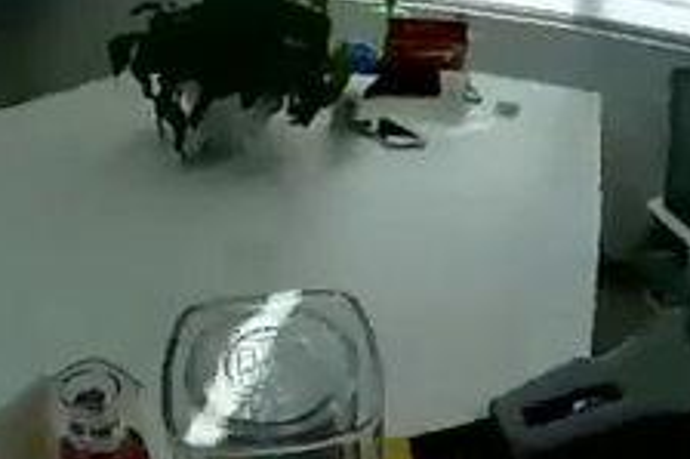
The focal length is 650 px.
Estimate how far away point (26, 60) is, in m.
3.134
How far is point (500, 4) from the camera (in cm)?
228.6
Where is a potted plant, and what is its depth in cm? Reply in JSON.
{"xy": [238, 53], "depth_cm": 95.5}
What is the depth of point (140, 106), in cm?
136.0
